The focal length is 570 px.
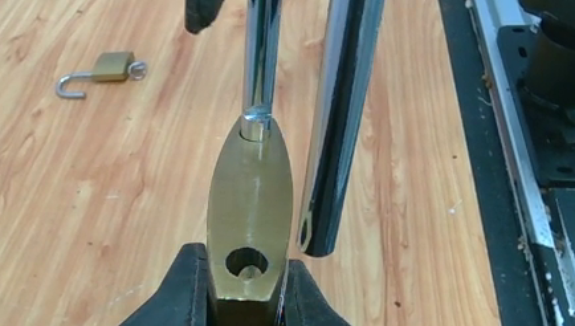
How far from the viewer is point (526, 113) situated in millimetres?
463

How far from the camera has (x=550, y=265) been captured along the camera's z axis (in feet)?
1.224

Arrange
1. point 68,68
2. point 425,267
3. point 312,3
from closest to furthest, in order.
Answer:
point 425,267
point 68,68
point 312,3

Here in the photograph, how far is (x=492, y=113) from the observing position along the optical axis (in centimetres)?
49.1

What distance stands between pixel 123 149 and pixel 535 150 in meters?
0.321

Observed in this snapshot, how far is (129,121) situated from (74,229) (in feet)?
0.398

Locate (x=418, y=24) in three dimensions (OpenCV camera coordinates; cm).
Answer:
(12.7, -13.6, 57.9)

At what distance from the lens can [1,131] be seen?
19.32 inches

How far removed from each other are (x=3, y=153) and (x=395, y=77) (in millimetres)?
345

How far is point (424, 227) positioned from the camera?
0.398 meters

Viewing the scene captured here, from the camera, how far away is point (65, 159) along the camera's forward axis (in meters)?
0.461

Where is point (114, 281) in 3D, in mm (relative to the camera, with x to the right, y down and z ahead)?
(-116, 80, 375)

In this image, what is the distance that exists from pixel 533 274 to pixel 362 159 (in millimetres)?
145

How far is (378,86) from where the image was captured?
0.509m

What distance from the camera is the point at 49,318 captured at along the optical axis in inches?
14.02

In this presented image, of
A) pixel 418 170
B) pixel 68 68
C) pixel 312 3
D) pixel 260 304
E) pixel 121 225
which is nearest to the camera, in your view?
pixel 260 304

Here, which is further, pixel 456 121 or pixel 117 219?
pixel 456 121

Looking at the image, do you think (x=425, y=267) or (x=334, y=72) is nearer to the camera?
(x=334, y=72)

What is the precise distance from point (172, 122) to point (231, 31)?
0.144m

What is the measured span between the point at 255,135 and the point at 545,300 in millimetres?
306

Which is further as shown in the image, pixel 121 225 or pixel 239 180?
pixel 121 225

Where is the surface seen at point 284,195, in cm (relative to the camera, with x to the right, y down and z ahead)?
(-0.1, 0.7, 11.3)

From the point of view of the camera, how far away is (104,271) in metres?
0.381
